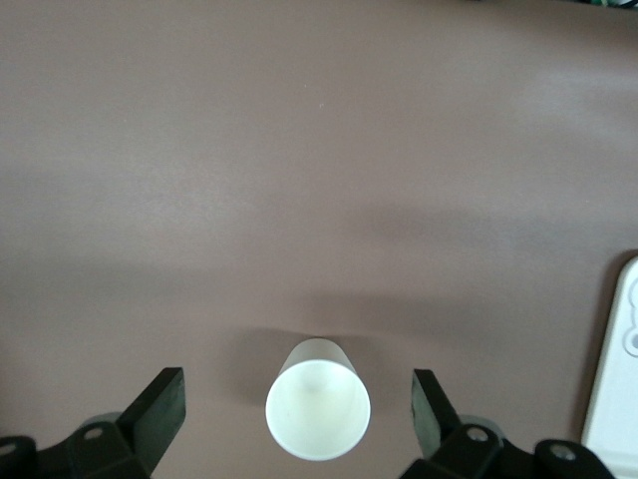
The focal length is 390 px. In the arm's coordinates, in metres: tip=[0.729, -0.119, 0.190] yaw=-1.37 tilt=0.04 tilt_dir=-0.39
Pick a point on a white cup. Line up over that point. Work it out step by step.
White cup: at (315, 379)
Spot straight below the gripper: (306, 300)
Gap right in the image: about 0.007 m
Gap up in the image: about -0.076 m
Image right, in the arm's axes = (cos(yaw), sin(yaw)) = (cos(-1.37), sin(-1.37)) = (0.199, -0.980)
Image up, in the arm's axes = (-sin(yaw), cos(yaw)) = (0.980, 0.199)
Move = gap right * image right + gap up * image up = 0.007 * (0.199, -0.980) + (-0.076) * (0.980, 0.199) = (-0.073, -0.022) m
Goal = tip + move = (0.729, -0.119) + (-0.073, -0.022) = (0.656, -0.141) m
Distance to move = sqrt((-0.073)^2 + (-0.022)^2) = 0.076 m
Lined up before moving (within 0.02 m)? 0.076 >= 0.02, so no
